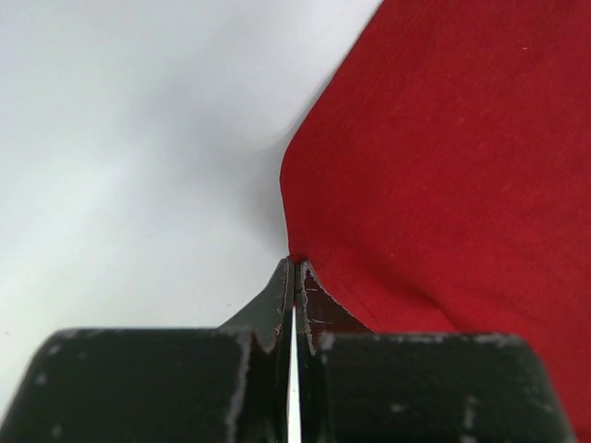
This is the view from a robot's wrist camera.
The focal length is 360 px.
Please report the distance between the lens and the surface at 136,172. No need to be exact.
Close to 18 cm.
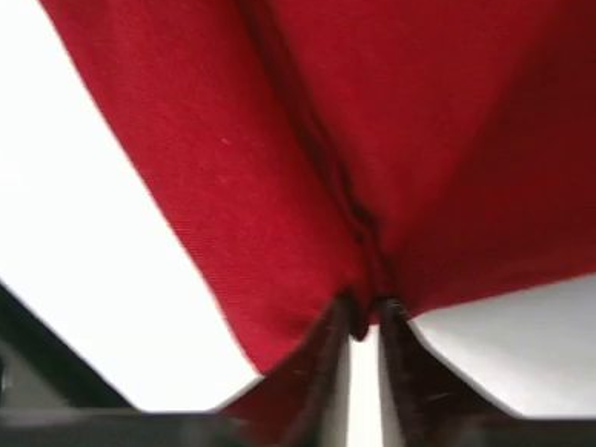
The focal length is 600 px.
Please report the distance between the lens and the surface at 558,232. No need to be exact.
Close to 12 cm.
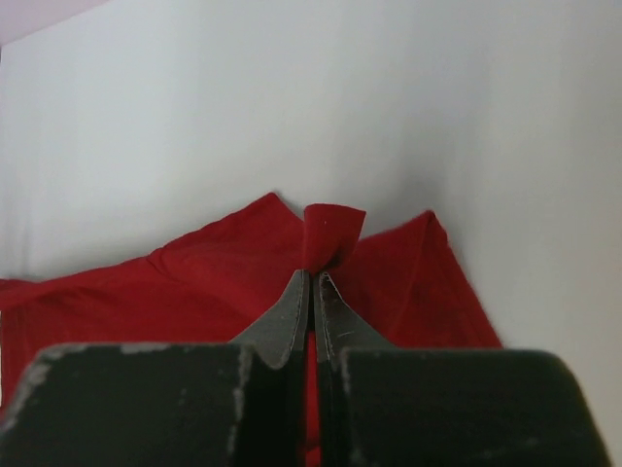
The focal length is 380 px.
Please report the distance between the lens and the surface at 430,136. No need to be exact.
Close to 24 cm.
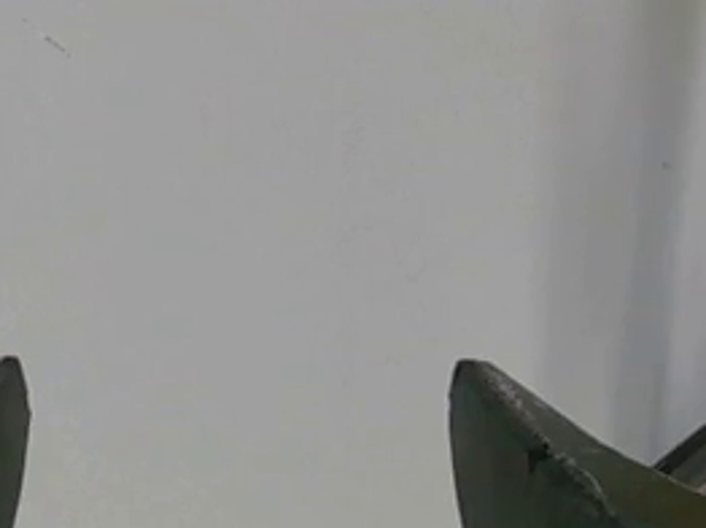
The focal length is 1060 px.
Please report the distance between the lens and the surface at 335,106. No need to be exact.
Close to 31 cm.
